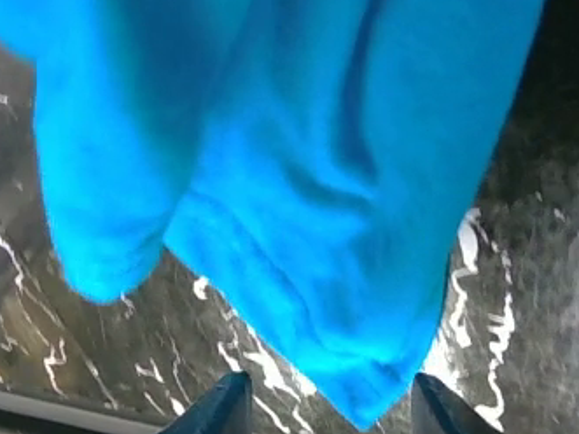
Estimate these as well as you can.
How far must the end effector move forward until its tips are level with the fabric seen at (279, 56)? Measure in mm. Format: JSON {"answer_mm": 30}
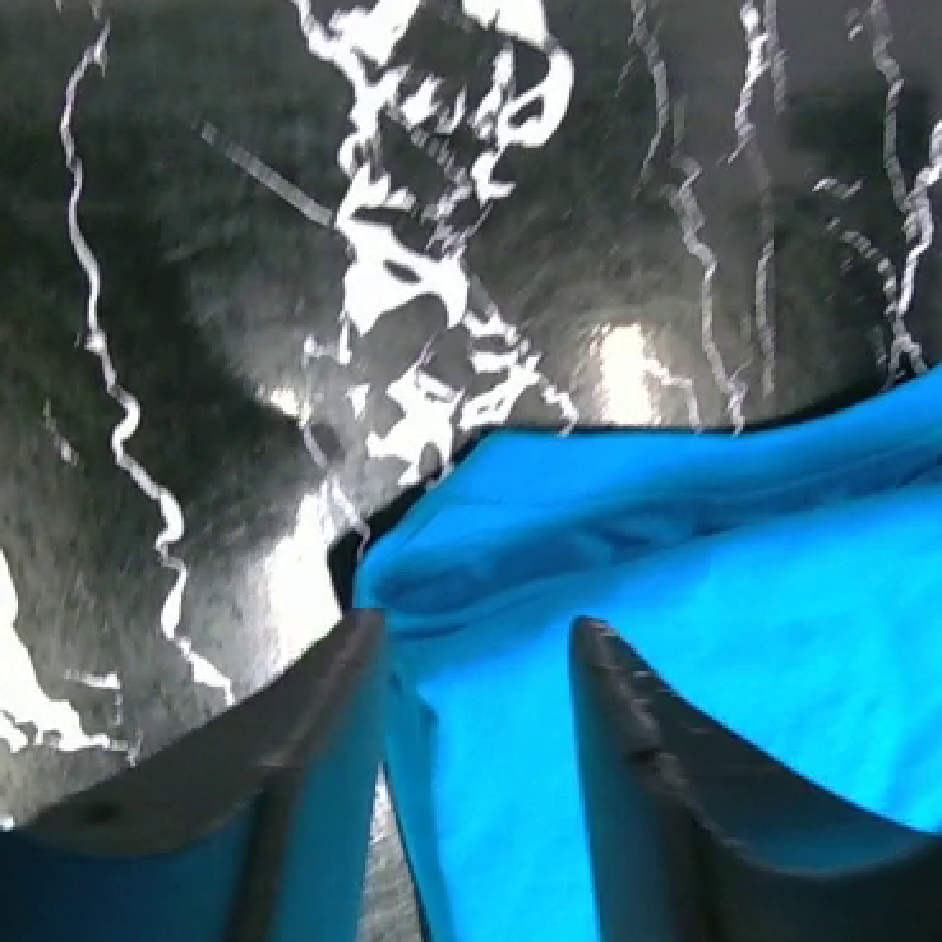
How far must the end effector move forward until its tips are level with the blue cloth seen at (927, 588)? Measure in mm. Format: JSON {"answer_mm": 64}
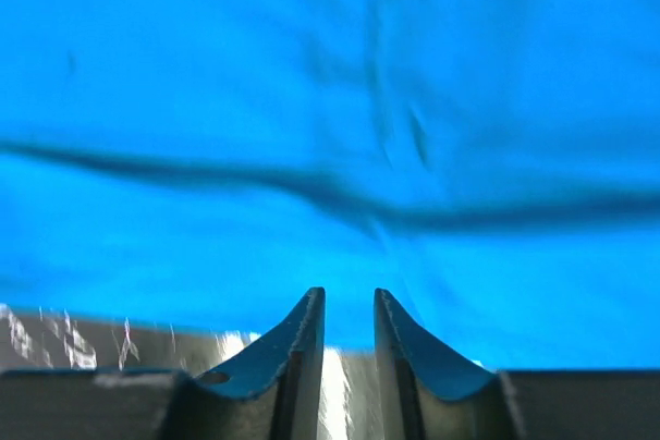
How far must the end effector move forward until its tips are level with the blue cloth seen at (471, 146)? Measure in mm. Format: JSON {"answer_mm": 67}
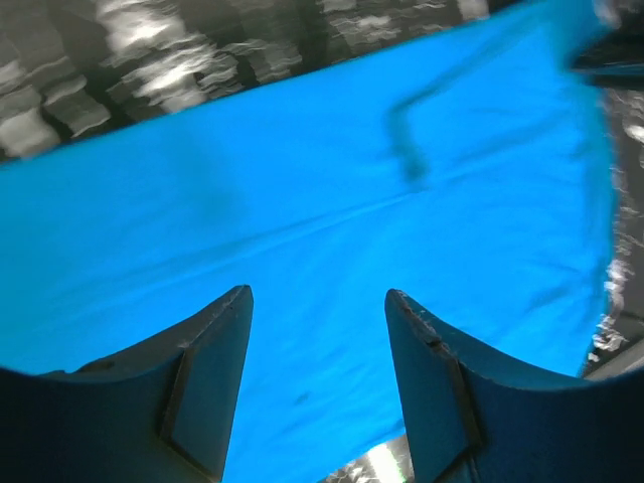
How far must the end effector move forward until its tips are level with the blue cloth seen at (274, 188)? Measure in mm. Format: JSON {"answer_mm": 146}
